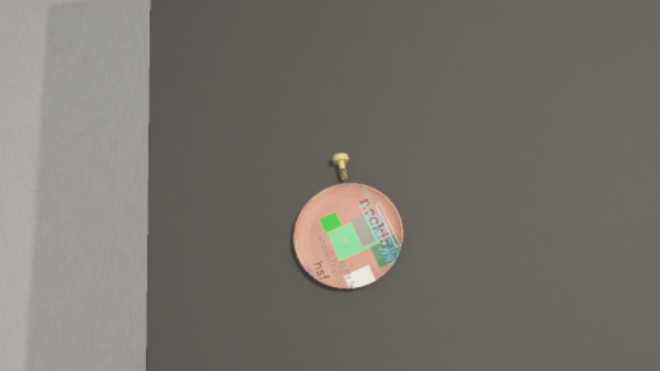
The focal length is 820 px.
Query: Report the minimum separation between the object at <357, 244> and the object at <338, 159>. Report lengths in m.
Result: Roughly 0.006 meters.
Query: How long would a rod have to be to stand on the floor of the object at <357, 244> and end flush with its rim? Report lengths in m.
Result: Roughly 0.008 meters.
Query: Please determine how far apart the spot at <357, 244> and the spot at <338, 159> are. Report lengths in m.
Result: Roughly 0.108 meters.
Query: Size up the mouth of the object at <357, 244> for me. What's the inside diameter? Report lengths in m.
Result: Roughly 0.128 meters.
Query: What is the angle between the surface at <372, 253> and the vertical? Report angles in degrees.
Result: Roughly 90°.
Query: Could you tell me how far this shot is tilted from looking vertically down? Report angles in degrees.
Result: Roughly 23°.
